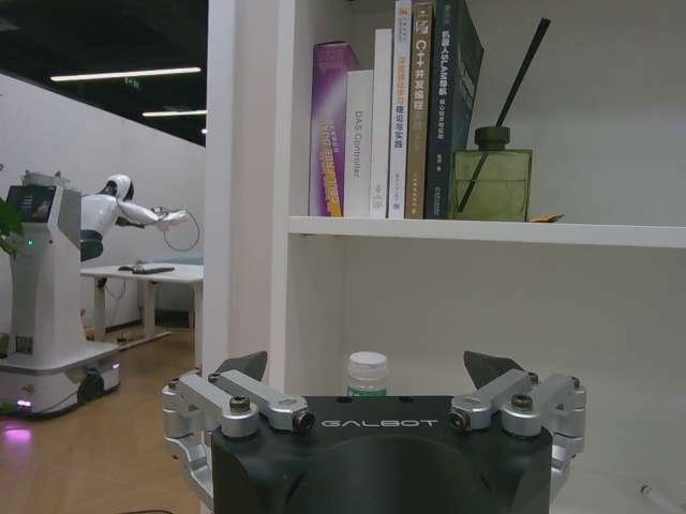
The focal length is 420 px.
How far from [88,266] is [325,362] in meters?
3.499

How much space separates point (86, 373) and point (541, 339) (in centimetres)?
259.7

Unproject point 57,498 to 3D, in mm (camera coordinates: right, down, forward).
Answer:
(-1102, 913, 1614)

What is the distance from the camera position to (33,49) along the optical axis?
5527 millimetres

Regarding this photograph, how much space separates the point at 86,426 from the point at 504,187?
97.14 inches

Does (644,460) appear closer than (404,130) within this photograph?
No

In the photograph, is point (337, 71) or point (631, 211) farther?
point (631, 211)

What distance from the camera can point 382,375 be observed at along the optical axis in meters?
0.422

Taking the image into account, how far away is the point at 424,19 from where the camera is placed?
44.6 centimetres

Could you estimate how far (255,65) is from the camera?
0.704 meters

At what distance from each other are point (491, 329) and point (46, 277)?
2.398 metres

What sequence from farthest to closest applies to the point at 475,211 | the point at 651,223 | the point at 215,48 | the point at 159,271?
the point at 159,271 → the point at 215,48 → the point at 651,223 → the point at 475,211

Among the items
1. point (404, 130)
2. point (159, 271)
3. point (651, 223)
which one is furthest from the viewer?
point (159, 271)

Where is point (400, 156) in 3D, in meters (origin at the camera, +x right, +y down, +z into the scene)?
(0.064, -0.117, 0.462)

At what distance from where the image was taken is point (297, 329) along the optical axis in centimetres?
48.5

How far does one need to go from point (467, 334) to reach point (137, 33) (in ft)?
20.952

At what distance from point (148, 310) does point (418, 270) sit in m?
3.586

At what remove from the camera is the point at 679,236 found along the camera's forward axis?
354mm

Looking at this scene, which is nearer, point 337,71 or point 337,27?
point 337,71

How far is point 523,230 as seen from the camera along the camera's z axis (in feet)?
1.262

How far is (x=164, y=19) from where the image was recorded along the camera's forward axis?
480.2 cm

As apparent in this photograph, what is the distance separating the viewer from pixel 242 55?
2.329 feet

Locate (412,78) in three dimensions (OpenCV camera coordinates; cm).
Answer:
(7.6, -20.0, 45.3)
